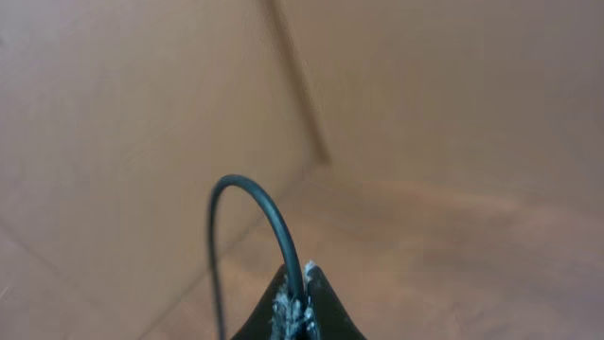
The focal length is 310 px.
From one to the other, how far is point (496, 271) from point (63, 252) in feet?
2.287

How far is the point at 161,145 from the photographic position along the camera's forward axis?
0.589 meters

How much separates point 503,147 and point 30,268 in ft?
2.641

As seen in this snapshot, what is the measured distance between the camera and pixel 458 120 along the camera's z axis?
1.815 ft

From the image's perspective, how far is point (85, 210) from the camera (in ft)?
1.711

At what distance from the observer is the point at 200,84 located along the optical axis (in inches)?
24.35

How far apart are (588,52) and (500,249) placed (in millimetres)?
301

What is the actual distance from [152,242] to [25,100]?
1.022 ft

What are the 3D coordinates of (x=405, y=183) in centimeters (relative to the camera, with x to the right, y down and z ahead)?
(23.6, 3.0, 69.8)

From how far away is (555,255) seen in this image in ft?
1.491

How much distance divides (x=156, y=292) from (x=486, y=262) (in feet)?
2.003

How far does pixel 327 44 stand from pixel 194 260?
54.5 centimetres

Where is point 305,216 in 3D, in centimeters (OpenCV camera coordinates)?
(0.8, 10.9, 72.3)

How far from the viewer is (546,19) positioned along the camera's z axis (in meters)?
0.400

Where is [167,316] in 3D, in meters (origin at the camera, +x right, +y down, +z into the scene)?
(-0.273, 0.297, 0.618)

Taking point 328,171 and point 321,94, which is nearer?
point 321,94

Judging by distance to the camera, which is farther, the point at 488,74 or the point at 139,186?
the point at 139,186

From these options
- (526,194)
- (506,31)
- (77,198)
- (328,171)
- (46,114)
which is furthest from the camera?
(328,171)

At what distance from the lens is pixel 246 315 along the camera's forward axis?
55.6 cm

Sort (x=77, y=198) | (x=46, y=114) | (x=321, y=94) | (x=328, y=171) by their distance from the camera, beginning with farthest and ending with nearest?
1. (x=328, y=171)
2. (x=321, y=94)
3. (x=77, y=198)
4. (x=46, y=114)

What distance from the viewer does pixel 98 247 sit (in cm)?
54.3

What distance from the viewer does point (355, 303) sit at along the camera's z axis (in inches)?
19.82

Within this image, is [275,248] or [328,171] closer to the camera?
[275,248]
